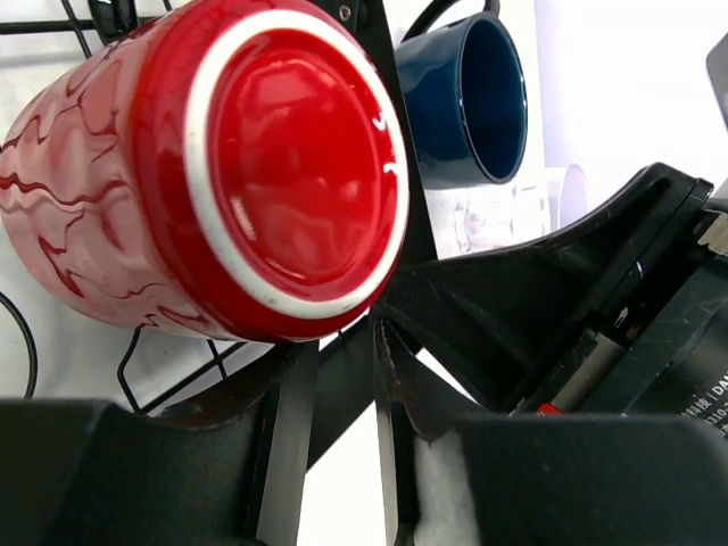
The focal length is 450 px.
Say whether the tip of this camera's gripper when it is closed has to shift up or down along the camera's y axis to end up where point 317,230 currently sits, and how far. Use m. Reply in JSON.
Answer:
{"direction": "up", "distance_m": 0.028}

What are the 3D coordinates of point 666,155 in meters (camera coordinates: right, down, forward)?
(0.346, -0.138, 0.502)

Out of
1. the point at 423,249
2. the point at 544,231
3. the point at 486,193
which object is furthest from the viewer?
the point at 486,193

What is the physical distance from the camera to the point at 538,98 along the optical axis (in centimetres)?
52.2

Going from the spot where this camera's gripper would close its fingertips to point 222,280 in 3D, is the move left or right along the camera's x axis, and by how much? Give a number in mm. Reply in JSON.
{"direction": "left", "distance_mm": 21}

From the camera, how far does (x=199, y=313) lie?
90mm

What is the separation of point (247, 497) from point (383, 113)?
0.095 metres

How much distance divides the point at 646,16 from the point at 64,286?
1.966ft

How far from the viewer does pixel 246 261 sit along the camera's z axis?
0.088 meters

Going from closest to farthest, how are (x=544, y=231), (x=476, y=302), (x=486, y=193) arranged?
(x=476, y=302), (x=544, y=231), (x=486, y=193)

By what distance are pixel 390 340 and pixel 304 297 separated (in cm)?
3.5

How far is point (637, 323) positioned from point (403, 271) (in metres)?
0.087

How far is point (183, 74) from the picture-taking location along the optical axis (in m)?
0.078

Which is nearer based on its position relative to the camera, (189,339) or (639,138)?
(189,339)

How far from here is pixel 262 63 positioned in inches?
3.56

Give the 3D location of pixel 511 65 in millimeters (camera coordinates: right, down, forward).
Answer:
(88, -125, 261)

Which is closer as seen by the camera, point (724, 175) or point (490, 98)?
point (490, 98)

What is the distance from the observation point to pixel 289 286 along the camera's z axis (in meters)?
0.096

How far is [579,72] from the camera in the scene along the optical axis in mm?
529

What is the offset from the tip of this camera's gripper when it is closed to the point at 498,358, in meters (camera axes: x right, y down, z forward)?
(0.059, 0.014, 0.023)

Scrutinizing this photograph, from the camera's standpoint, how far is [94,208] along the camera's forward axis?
91 millimetres

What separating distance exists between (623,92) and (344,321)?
55.0 cm

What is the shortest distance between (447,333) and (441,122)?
107mm

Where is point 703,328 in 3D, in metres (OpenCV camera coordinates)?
(0.101, 0.015, 0.130)

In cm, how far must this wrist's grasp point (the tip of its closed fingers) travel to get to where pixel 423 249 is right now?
9.1

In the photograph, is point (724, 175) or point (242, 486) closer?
point (242, 486)

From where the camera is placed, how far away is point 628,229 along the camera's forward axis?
14.3cm
